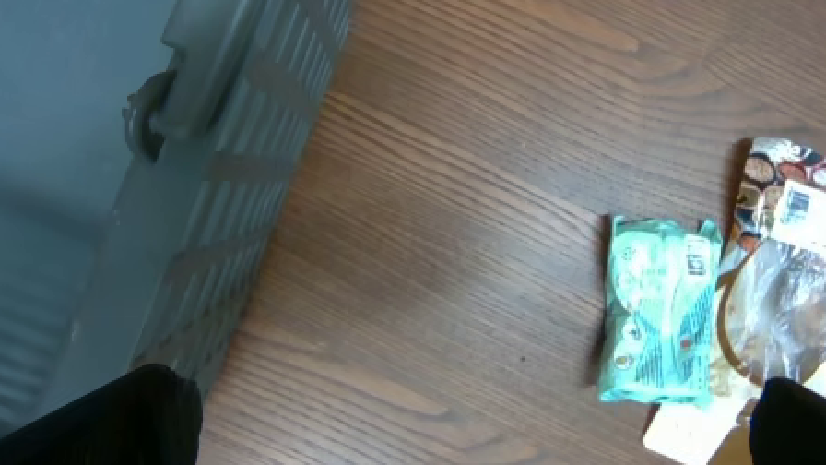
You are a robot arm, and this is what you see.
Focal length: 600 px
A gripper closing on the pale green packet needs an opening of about 6.8 centimetres.
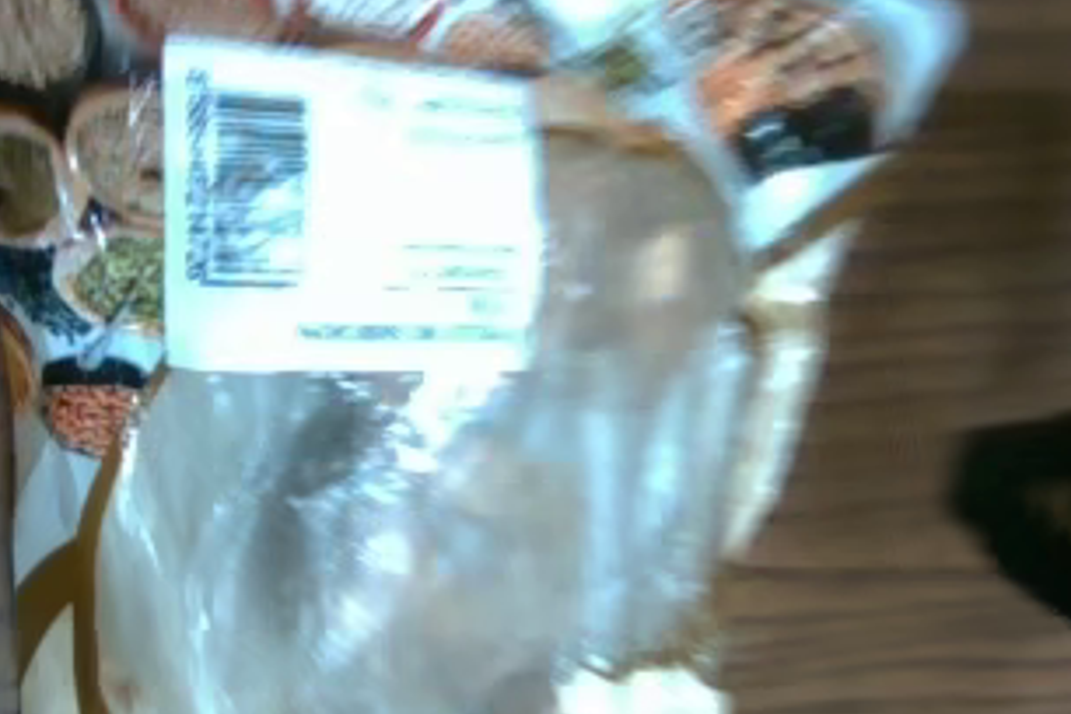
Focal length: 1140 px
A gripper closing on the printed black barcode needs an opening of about 1.7 centimetres.
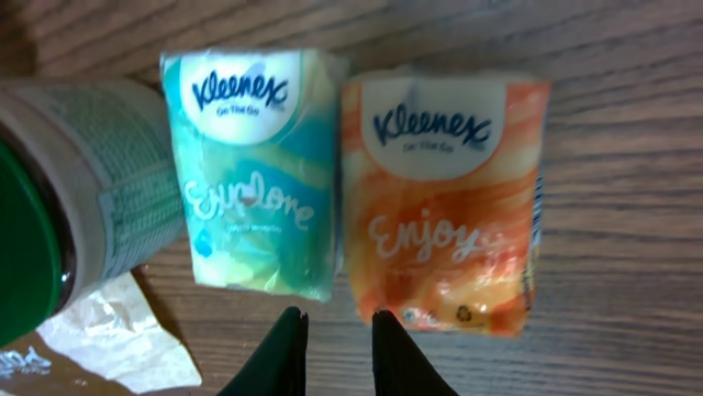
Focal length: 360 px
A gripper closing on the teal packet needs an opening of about 4.8 centimetres.
